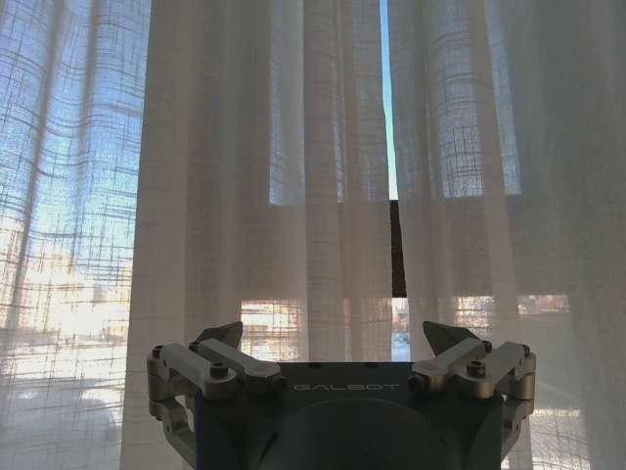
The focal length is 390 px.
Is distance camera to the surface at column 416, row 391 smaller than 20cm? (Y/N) Y.
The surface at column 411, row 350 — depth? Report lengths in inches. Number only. 14.9
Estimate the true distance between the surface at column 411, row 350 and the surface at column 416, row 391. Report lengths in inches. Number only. 11.2
